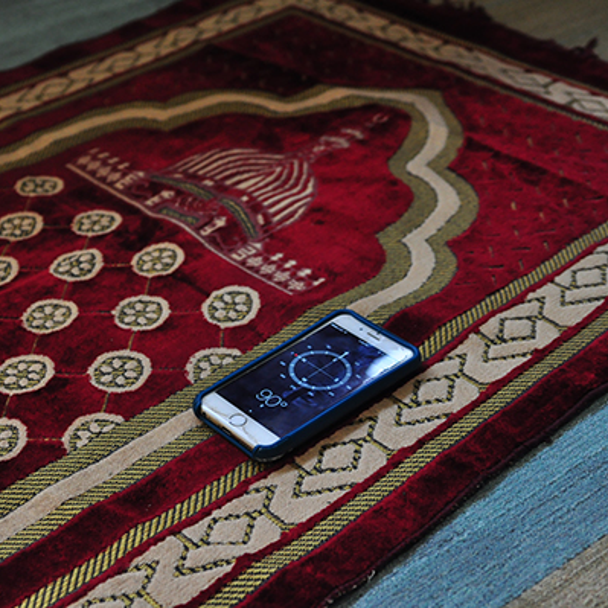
- The phone screen at (308, 378) is it farther from camera than the spot at pixel (337, 246)? (yes/no)
= No
- From where this photo was taken, how far away is the spot at pixel (448, 320) (cm)? Digits only.
= 96.2
- need distance the phone screen at (308, 378) to the spot at pixel (601, 275)
Give it in cm. Digits only.
= 25.6
- How far off is the white smartphone from whoever took this picture (cm)? Digits only.
= 89.1
- Range to the spot at pixel (267, 281) (cm)? Digits only.
= 101.6
- For this image, determine the depth of the spot at pixel (601, 275). Give it in cm. Digits only.
= 99.4
- In three-dimensional space, how far apart are the white smartphone at (305, 384) and the spot at pixel (337, 246) (cm)? Digits only.
= 19.1
- Checking: how far is the spot at pixel (448, 320) from the spot at pixel (267, 281) (cm)? Digits only.
= 13.9
